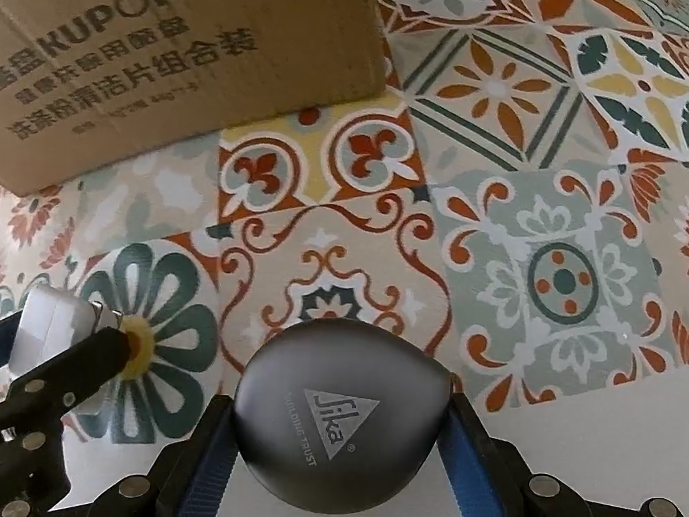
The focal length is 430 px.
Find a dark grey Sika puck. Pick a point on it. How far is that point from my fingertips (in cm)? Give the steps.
Where the fingertips would meet: at (341, 412), depth: about 12.9 cm
Dark grey Sika puck: at (338, 417), depth: about 10.2 cm
Forward = object depth - fingertip depth = 10.2 - 12.9 = -2.7 cm
Right of the fingertips: about -0.1 cm
Down from the fingertips: about -0.7 cm
Distance = sqrt(forward^2 + right^2 + down^2) = sqrt((-2.7)^2 + (-0.1)^2 + (-0.7)^2) = 2.8 cm
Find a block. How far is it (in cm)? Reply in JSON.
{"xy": [52, 327], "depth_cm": 13.4}
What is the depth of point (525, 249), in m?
0.155
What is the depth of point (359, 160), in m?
0.179
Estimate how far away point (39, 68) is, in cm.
12.7
